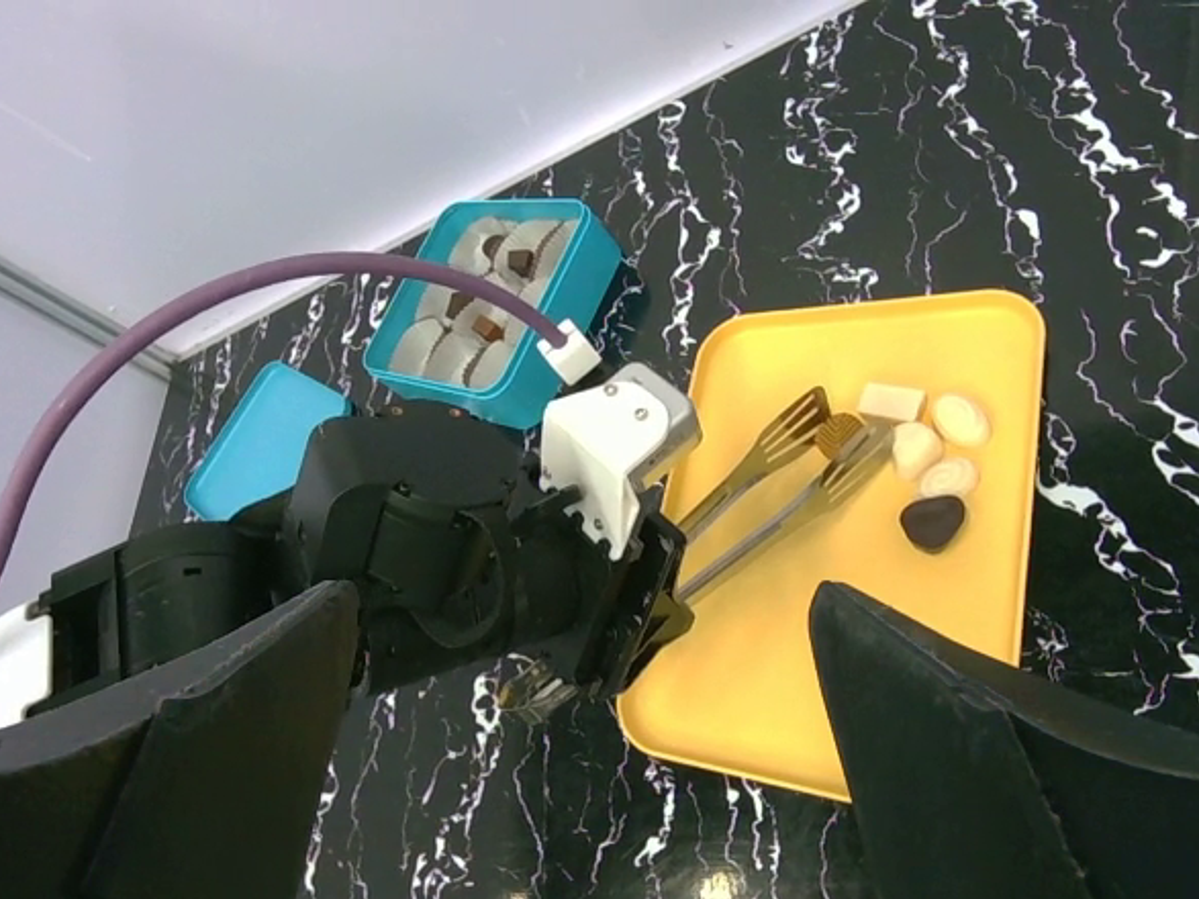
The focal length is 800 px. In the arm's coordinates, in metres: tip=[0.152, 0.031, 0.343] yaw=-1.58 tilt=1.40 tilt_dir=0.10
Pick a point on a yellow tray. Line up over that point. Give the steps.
Yellow tray: pixel (730, 699)
Going straight down, the gripper lands at: (936, 806)
Gap right in the picture ~ -0.103 m
Gap up in the picture ~ 0.068 m
Picture right, in the arm's axes = (cos(yaw), sin(yaw)) = (cos(-1.58), sin(-1.58)) = (-0.009, -1.000)
Picture up, in the arm's axes = (-sin(yaw), cos(yaw)) = (1.000, -0.009)
Move = gap right * picture right + gap up * picture up = -0.103 * (-0.009, -1.000) + 0.068 * (1.000, -0.009) = (0.069, 0.102) m
Target = tip + move = (0.152, 0.031) + (0.069, 0.102) = (0.221, 0.133) m
Distance to move = sqrt(0.069**2 + 0.102**2) = 0.123 m
Lined up before moving (within 0.02 m)? 0.123 >= 0.02, so no
